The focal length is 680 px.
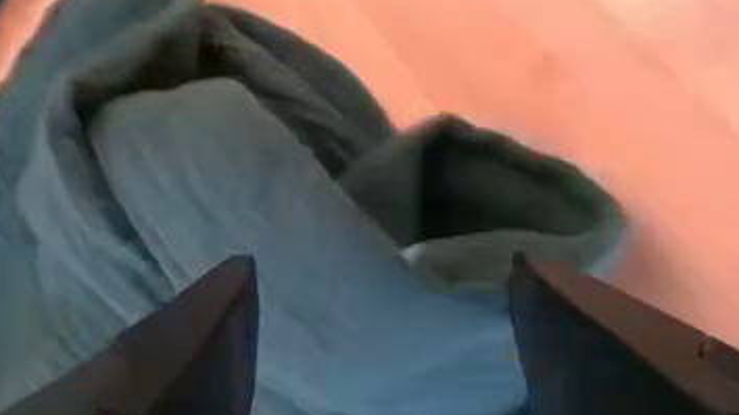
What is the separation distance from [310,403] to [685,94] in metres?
0.11

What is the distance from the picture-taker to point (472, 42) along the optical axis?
0.19 metres

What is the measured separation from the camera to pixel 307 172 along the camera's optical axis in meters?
0.15

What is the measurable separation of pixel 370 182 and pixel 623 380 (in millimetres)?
96

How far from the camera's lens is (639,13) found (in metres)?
0.17

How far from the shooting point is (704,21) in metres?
0.16

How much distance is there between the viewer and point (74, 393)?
0.06 meters

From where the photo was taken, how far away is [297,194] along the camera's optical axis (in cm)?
15.5

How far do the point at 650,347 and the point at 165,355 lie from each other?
4.9 centimetres

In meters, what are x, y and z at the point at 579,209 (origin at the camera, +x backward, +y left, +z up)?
(-0.149, -0.045, 0.000)

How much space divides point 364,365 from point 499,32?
100mm

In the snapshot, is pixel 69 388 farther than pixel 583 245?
No

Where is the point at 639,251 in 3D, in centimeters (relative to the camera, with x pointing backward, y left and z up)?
(-15.3, -5.9, -0.9)

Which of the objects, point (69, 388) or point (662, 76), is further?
point (662, 76)

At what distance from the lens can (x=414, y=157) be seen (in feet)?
0.54

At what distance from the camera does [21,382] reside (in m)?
0.26

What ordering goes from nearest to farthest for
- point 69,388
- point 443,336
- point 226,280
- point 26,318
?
point 69,388 < point 226,280 < point 443,336 < point 26,318

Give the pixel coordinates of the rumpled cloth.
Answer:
(243, 211)
